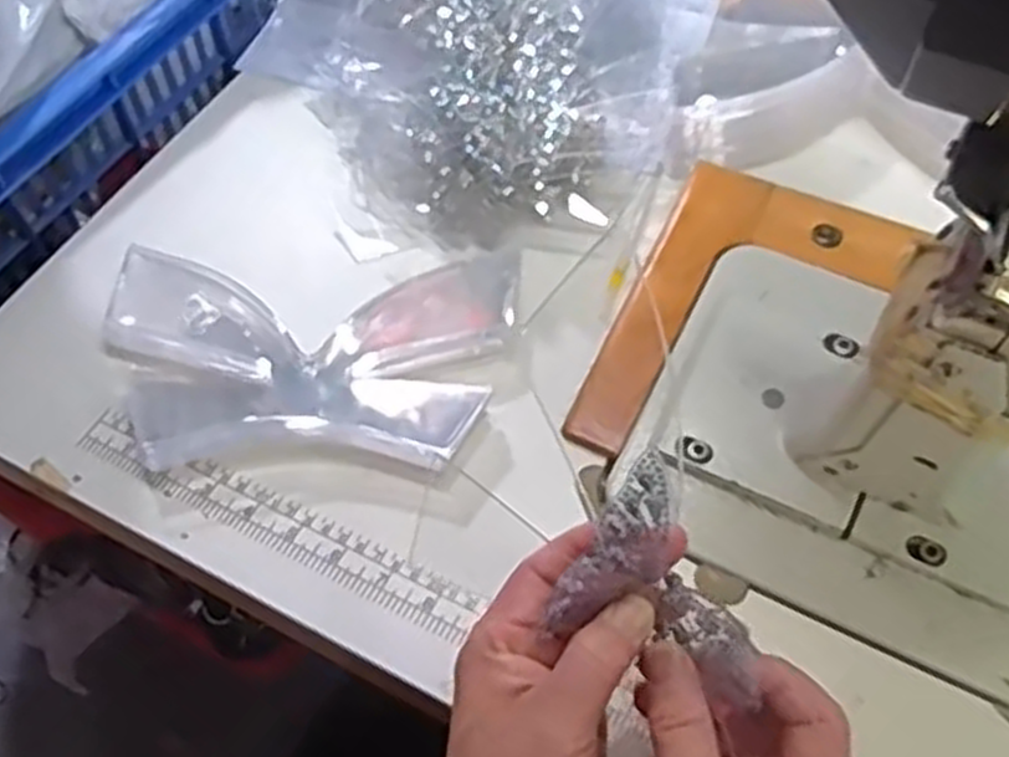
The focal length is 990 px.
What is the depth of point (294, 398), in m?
0.514
